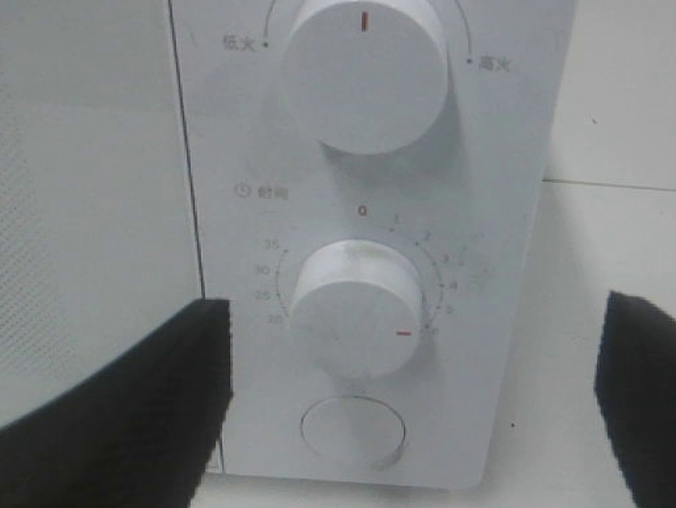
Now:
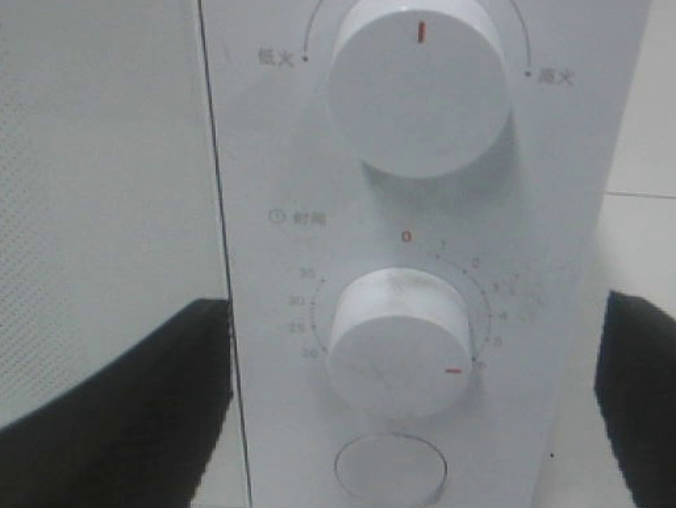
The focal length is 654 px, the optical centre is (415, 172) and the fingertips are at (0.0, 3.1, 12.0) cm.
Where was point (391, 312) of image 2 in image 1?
[345, 278]
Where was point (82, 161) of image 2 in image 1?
[64, 143]
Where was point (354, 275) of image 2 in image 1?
[315, 246]
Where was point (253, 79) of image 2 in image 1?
[218, 63]
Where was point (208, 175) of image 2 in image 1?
[178, 153]
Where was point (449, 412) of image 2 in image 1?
[403, 374]
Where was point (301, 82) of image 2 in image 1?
[262, 66]
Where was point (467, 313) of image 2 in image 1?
[419, 283]
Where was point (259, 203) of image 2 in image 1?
[226, 178]
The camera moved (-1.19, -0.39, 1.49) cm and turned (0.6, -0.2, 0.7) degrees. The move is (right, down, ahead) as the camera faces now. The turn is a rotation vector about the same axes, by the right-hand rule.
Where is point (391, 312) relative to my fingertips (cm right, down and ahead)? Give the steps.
Same point in image 1: (345, 278)
Lens distortion: small
Without the rotation = (345, 278) rotated by (-0.6, 0.2, -0.7) degrees = (349, 286)
Shift in x = 349 - 391 = -42 px
Pixels from centre = 349 - 415 = -66 px
Depth = (focal length × move right - pixels from centre × move ahead) / shift = (654 × (-1.19) - (-66) × 1.49) / (-42) = (-778.26 - (-98.34)) / (-42) = -679.92 / (-42) = 16.2 cm
Right of the camera = (x - centre x) × depth / focal length = (391 - 415) × 16.2 / 654 = -0.6 cm
Down from the camera = (y - centre y) × depth / focal length = (312 - 172) × 16.2 / 654 = 3.5 cm
From the fingertips = (right, down, depth) - fingertips = (-0.6, 3.5, 16.2) - (0.0, 3.1, 12.0) = (-0.6, 0.4, 4.2) cm
Between the fingers? no
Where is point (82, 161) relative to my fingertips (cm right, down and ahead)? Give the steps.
Same point in image 1: (64, 143)
Lens distortion: small, but the point shifts too little to triangulate reliably
Depth by eye ≈ 16.4 cm
Right of the camera = (x - centre x) × depth / focal length = (82 - 415) × 16.4 / 654 = -8.4 cm
Down from the camera = (y - centre y) × depth / focal length = (161 - 172) × 16.4 / 654 = -0.3 cm
From the fingertips = (right, down, depth) - fingertips = (-8.4, -0.3, 16.4) - (0.0, 3.1, 12.0) = (-8.4, -3.4, 4.4) cm
Between the fingers? no
